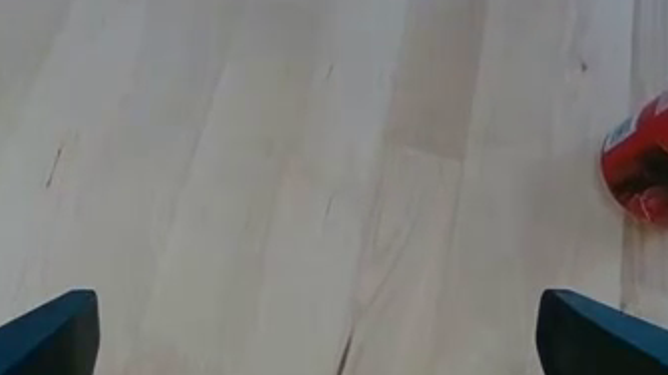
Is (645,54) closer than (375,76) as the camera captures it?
No

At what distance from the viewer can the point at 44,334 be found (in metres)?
0.082

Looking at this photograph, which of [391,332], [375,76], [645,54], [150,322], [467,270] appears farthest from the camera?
[645,54]

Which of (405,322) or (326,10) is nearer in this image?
(405,322)

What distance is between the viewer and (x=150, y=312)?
297mm

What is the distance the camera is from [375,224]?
341 mm

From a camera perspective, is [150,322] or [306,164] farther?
[306,164]

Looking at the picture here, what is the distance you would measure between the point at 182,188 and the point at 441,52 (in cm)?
17.3

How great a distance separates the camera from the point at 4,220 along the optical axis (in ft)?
0.973

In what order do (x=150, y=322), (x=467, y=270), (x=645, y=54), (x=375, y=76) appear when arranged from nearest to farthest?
1. (x=150, y=322)
2. (x=467, y=270)
3. (x=375, y=76)
4. (x=645, y=54)

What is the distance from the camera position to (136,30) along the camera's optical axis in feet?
1.148

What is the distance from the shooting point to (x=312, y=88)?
0.361 meters

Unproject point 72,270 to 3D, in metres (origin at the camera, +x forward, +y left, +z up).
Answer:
(0.296, 0.125, -0.040)

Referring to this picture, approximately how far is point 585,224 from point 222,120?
0.205m

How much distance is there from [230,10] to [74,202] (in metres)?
0.142

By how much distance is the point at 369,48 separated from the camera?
0.380 m

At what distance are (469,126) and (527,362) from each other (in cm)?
13.0

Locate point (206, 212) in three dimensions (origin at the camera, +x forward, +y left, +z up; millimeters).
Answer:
(322, 65, -13)

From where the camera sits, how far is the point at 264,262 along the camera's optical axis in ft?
1.048

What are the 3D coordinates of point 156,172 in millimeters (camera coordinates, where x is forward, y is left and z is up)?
(323, 91, 8)

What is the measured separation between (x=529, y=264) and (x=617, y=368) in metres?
0.271

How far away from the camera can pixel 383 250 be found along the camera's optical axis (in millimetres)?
337
